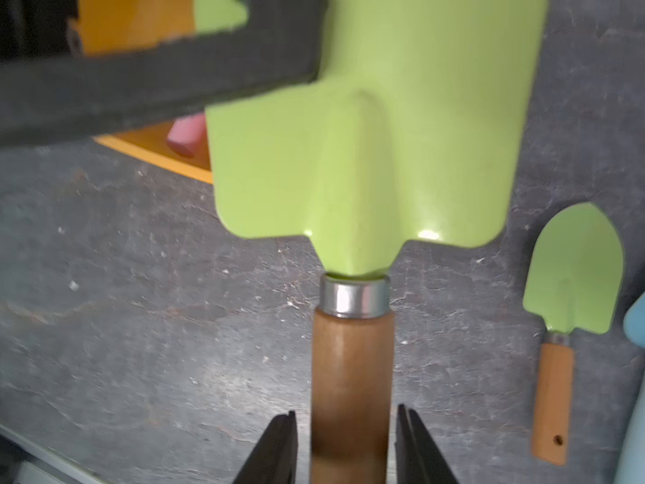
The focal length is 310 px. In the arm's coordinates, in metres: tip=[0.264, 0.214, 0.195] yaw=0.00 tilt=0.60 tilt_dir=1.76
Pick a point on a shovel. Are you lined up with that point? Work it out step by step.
Shovel: at (576, 265)
Spot straight below the gripper: (343, 440)
Error right in the picture ≈ 0.174 m
Error up in the picture ≈ 0.073 m
Picture right, in the arm's axes = (cos(yaw), sin(yaw)) = (cos(0.00), sin(0.00)) = (1.000, 0.000)
Picture up, in the arm's axes = (-sin(yaw), cos(yaw)) = (0.000, 1.000)
Move = error right × picture right + error up × picture up = 0.174 × (1.000, 0.000) + 0.073 × (0.000, 1.000) = (0.174, 0.073) m
Goal = tip + move = (0.264, 0.214) + (0.174, 0.073) = (0.438, 0.287) m
Length of the move = √(0.174² + 0.073²) = 0.189 m
Lined up (within 0.02 m)? 0.189 ≥ 0.02, so no
